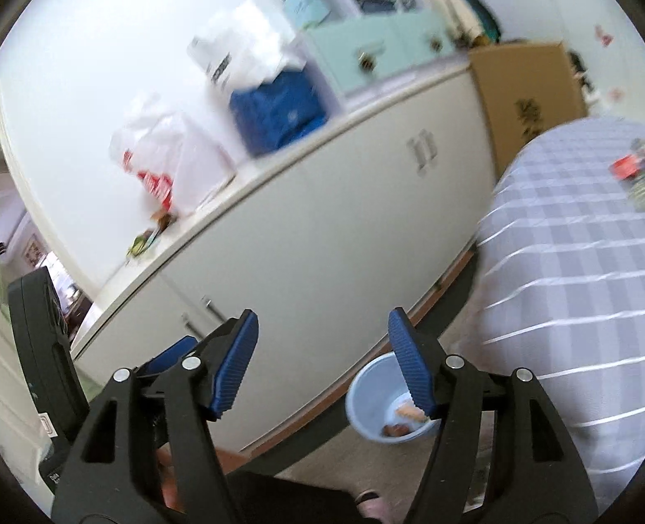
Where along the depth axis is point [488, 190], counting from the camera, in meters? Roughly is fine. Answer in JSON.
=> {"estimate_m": 0.99}
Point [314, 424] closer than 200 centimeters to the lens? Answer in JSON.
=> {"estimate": true}
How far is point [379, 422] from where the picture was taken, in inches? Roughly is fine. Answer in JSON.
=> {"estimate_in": 26}
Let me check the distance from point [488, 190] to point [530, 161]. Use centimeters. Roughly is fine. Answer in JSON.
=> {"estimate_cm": 95}
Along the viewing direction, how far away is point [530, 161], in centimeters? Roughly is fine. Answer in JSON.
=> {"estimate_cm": 22}
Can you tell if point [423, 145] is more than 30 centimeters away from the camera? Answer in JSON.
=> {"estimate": true}
